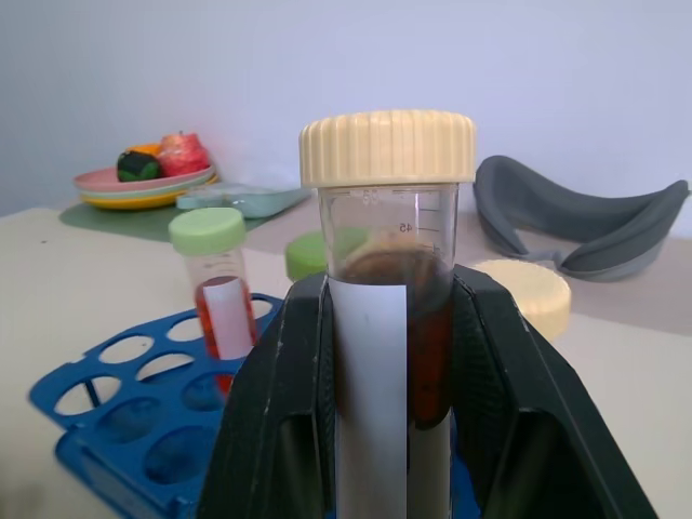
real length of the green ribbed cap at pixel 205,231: 0.034 m
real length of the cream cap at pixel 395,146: 0.031 m
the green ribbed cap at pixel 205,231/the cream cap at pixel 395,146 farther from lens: The green ribbed cap
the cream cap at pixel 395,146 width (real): 0.012 m
